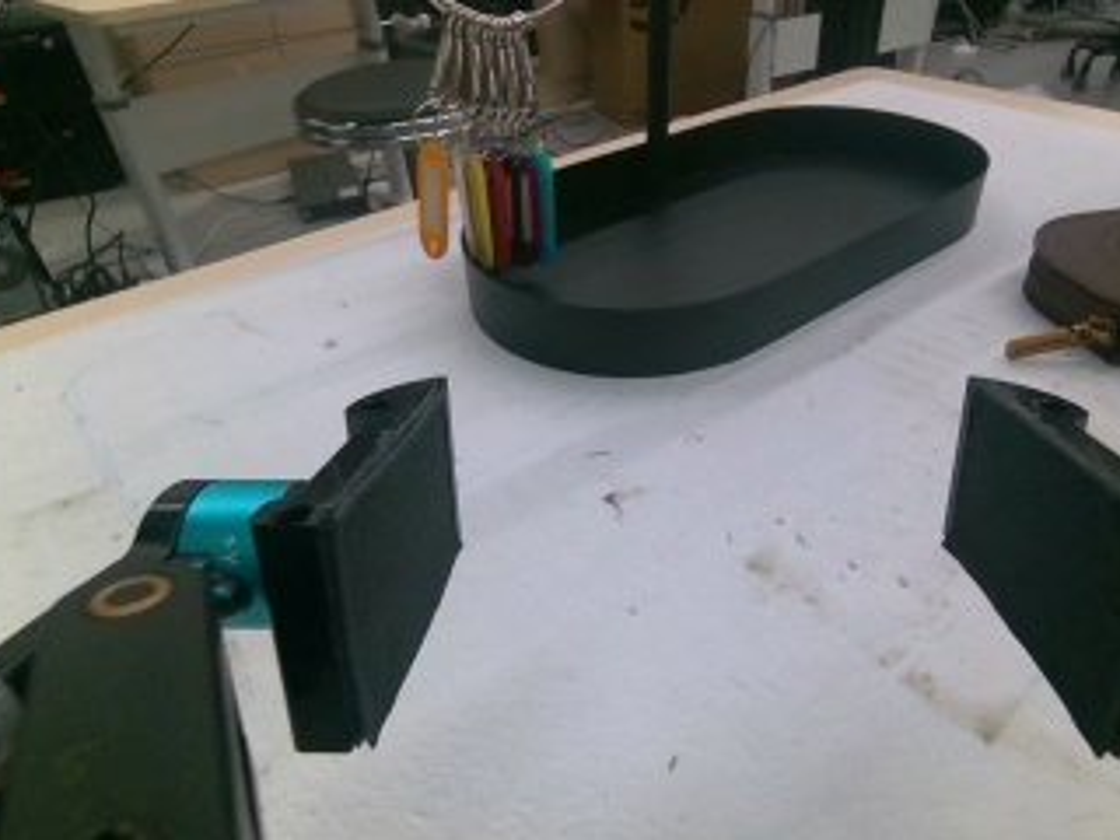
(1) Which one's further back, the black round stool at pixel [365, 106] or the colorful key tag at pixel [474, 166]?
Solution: the black round stool
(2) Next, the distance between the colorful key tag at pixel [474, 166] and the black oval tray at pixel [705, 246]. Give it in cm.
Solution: 12.0 cm
